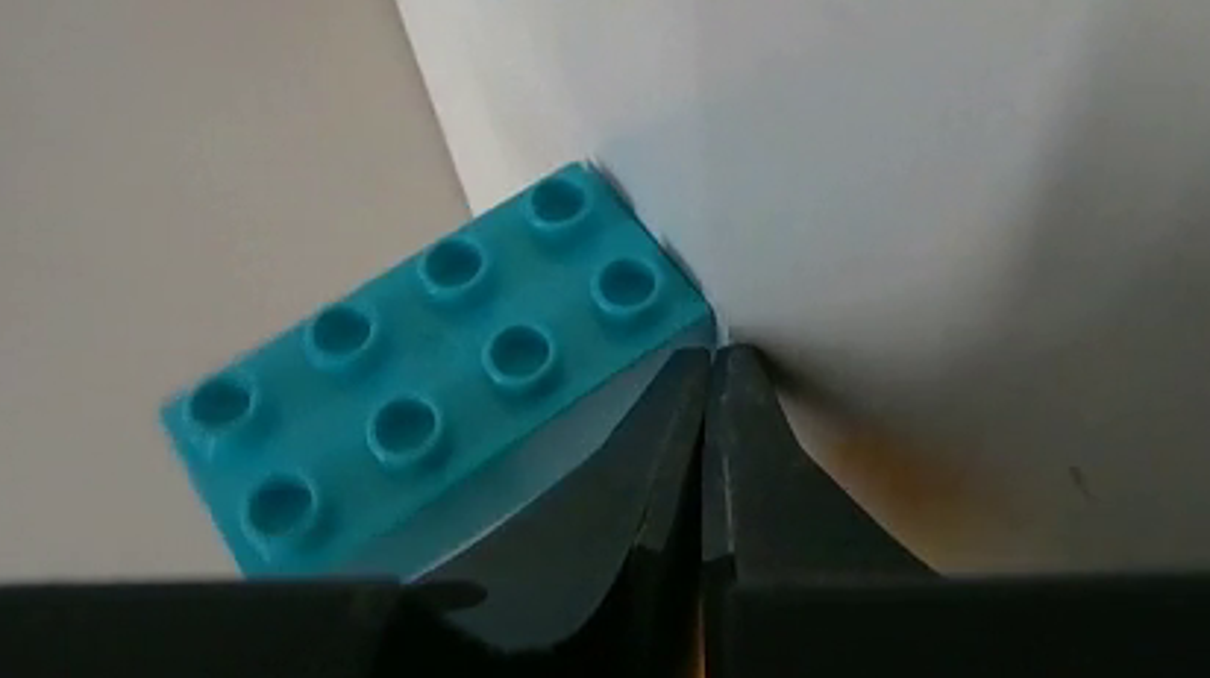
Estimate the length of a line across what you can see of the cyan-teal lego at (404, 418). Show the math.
True size ≈ 6.3 cm
Edge pixels: (218, 530), (672, 259)
Size in the image = √((672 − 218)² + (530 − 259)²) = 529 px
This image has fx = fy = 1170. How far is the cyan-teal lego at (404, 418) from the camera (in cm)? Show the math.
Depth = focal length × true size / size in the image = 1170 × 6.3 / 529 = 13.9 cm
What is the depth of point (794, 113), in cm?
10.0
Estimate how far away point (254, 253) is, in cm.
25.3
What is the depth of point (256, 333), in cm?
27.0
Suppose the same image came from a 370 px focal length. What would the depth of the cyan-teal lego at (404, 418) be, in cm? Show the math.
Depth = focal length × true size / size in the image = 370 × 6.3 / 529 = 4.4 cm
